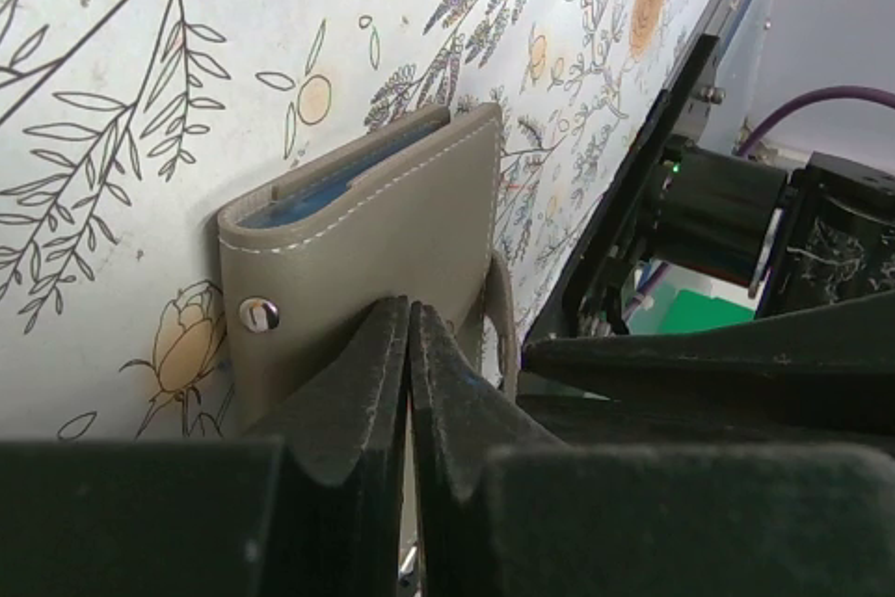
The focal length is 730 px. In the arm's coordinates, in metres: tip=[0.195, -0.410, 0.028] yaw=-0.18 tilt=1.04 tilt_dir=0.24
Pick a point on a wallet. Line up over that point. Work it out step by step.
Wallet: at (387, 216)
Spot straight below the gripper: (342, 291)
Error right in the image ~ -0.002 m
Error up in the image ~ 0.024 m
Image right, in the arm's axes = (cos(yaw), sin(yaw)) = (cos(-0.18), sin(-0.18)) = (0.984, -0.179)
Image up, in the arm's axes = (-sin(yaw), cos(yaw)) = (0.179, 0.984)
Move = error right * image right + error up * image up = -0.002 * (0.984, -0.179) + 0.024 * (0.179, 0.984) = (0.002, 0.024) m
Goal = tip + move = (0.195, -0.410) + (0.002, 0.024) = (0.197, -0.386) m
Distance to move = sqrt(0.002**2 + 0.024**2) = 0.024 m
Lined up before the move (within 0.02 m)? 0.024 >= 0.02, so no
